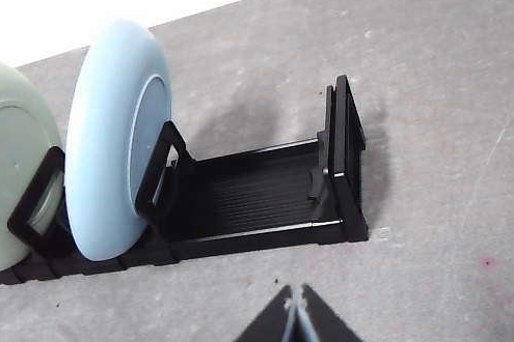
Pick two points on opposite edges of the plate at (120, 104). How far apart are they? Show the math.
Physical span ≈ 18.3 cm
Edge pixels: (88, 259), (140, 26)
Span in the image = sqrt((140 - 88)^2 + (259 - 26)^2) = 239 px
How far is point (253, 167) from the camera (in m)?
0.471
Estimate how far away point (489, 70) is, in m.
0.457
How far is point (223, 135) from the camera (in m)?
0.536
